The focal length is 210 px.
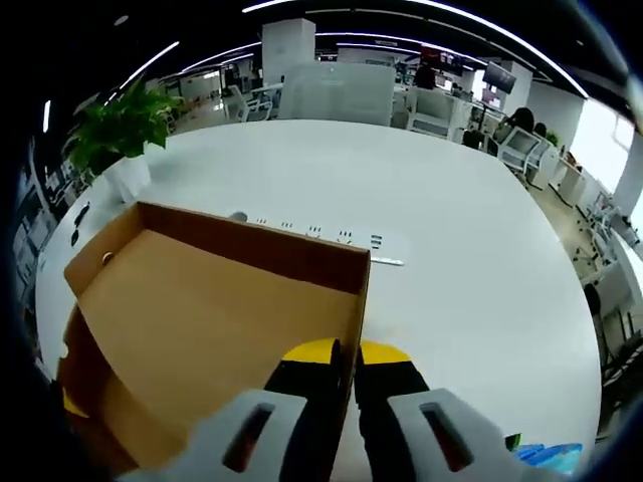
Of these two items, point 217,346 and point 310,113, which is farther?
point 310,113

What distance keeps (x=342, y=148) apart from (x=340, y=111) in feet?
1.106

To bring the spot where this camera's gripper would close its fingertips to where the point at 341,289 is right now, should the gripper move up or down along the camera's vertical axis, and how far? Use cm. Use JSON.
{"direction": "up", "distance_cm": 2.5}

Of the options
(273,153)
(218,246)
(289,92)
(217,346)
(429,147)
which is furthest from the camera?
(289,92)

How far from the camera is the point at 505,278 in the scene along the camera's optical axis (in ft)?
0.781

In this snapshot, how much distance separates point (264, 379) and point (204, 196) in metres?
0.375

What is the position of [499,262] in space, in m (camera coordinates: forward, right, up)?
(0.259, 0.252, -0.027)

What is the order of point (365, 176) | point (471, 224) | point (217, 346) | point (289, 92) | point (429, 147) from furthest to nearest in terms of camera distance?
point (289, 92) > point (429, 147) > point (365, 176) > point (471, 224) > point (217, 346)

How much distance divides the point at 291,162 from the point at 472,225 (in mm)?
384

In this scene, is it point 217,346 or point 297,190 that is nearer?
point 217,346

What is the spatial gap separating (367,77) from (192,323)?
0.872 metres

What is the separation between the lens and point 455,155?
0.541 m

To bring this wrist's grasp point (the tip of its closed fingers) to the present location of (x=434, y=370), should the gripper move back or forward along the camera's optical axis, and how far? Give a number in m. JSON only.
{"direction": "forward", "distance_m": 0.038}

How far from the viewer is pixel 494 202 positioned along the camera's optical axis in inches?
14.77

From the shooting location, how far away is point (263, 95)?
2396mm

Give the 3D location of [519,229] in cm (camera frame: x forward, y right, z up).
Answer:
(31.8, 37.7, 3.2)

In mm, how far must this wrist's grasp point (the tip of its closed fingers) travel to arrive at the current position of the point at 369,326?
80

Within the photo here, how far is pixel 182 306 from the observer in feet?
0.402

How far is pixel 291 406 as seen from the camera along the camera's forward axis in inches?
2.09

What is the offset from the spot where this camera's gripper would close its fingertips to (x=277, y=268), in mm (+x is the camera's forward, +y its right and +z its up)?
(18, -54, 39)

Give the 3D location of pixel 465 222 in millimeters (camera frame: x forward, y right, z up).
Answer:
(317, 220, 39)

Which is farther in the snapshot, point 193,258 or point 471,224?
point 471,224

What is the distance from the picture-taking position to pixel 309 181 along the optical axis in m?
0.377

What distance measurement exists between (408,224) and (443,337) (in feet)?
0.569

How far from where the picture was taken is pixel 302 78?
0.639 meters

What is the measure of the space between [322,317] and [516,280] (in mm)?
304

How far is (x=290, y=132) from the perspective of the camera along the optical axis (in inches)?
23.24
